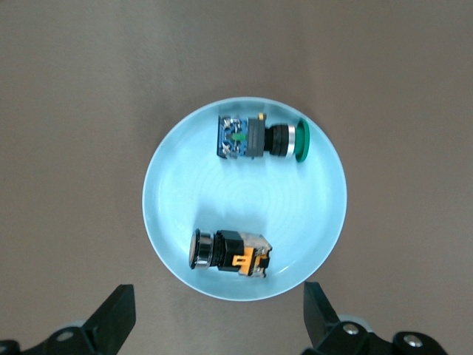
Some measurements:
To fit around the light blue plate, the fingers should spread 18 cm.
